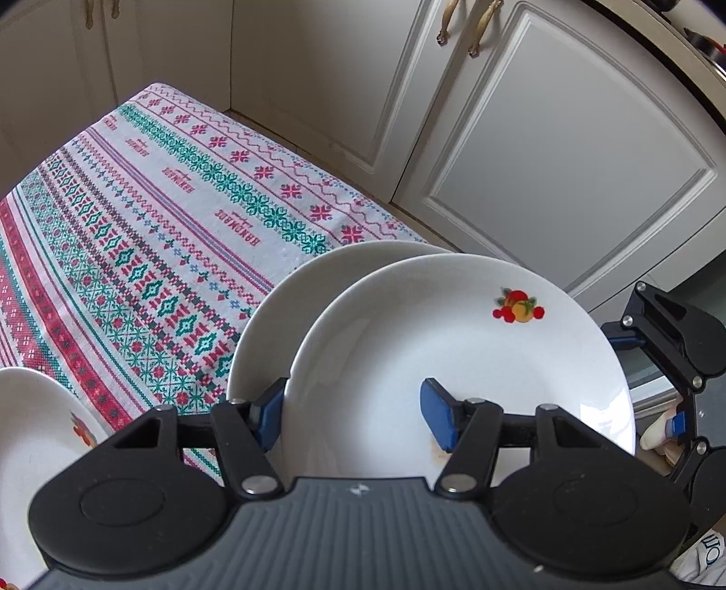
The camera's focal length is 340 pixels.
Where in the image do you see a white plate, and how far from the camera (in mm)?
454,345, 171 mm
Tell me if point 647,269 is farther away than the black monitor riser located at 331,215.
Black monitor riser not visible
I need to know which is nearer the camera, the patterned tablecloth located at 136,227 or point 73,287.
Point 73,287
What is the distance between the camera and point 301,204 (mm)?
231 mm
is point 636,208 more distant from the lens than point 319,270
Yes
